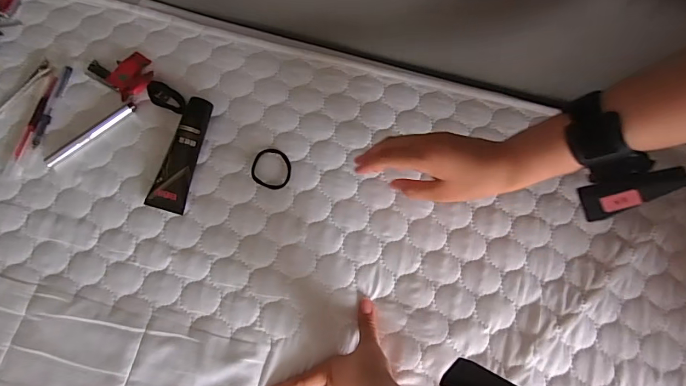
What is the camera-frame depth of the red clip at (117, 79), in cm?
51.2
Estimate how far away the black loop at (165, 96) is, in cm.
50.0
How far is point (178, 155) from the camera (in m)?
0.462
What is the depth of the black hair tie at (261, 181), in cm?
47.9
